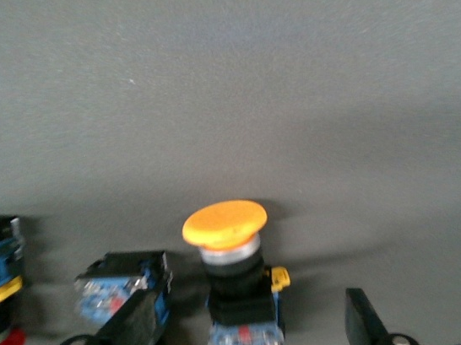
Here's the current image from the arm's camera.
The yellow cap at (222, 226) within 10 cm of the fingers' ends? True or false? True
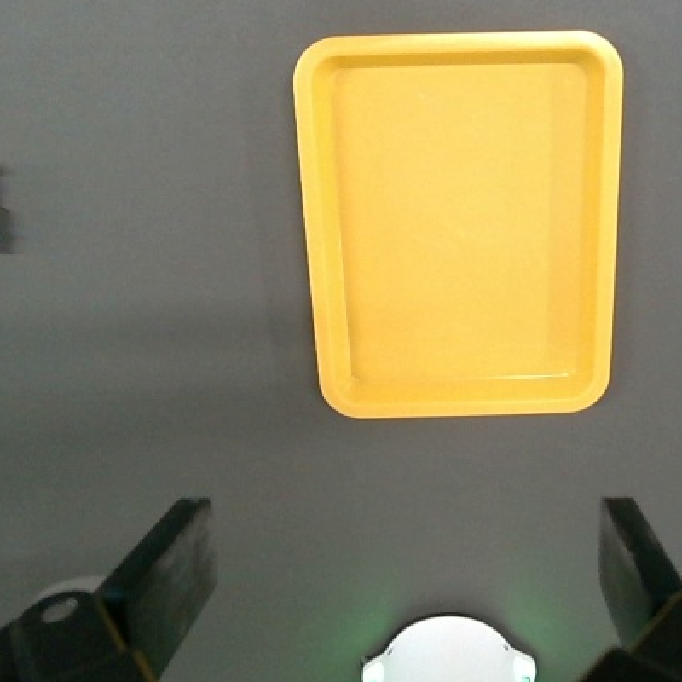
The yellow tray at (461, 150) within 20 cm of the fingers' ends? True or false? False
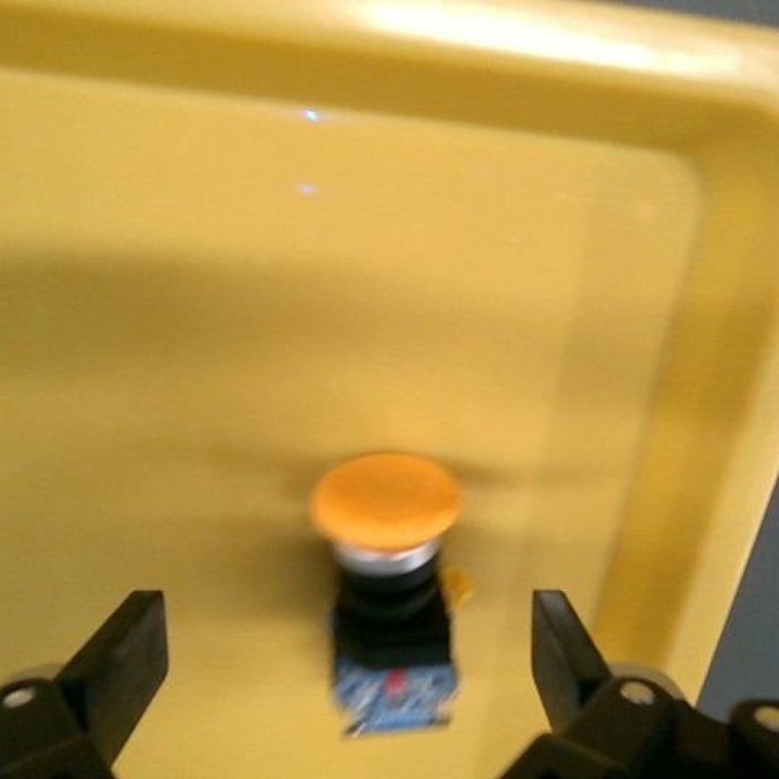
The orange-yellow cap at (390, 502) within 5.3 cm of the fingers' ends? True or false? True
